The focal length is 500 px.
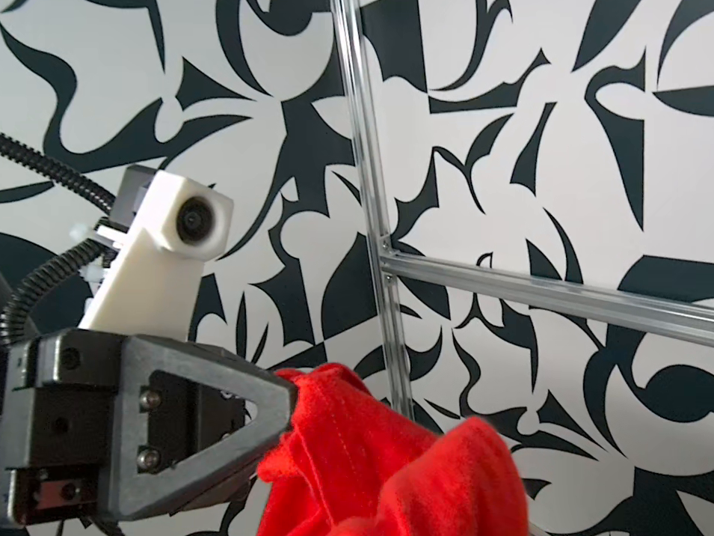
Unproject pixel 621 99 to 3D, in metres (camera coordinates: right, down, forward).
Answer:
(0.291, -0.171, 0.538)

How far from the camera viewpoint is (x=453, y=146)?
764mm

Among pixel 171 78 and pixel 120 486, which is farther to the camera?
pixel 171 78

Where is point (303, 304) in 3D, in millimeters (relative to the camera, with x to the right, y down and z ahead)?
(-92, 64, 906)

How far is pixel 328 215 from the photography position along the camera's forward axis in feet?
2.996

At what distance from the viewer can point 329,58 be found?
0.878 m

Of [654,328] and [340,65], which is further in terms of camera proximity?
[340,65]

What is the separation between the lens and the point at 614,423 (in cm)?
64.8

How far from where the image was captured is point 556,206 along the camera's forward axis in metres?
0.638

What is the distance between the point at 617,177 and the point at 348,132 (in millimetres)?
488

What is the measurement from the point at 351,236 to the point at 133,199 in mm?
702

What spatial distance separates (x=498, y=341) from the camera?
794 millimetres

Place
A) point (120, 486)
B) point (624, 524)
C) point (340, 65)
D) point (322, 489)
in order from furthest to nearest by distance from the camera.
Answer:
point (340, 65) → point (624, 524) → point (120, 486) → point (322, 489)

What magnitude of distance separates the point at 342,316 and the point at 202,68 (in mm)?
443

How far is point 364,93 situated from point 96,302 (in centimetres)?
73.4

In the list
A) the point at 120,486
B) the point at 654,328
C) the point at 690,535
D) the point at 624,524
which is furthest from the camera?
the point at 624,524

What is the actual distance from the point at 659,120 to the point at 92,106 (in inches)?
26.87

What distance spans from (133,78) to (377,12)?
37.6 cm

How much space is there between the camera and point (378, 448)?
16.5 cm

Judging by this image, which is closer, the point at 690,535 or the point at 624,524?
the point at 690,535

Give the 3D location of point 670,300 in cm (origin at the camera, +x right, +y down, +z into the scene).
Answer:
(36.1, 3.6, 54.3)

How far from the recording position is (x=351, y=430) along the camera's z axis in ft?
0.557

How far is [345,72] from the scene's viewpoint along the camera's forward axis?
2.937ft
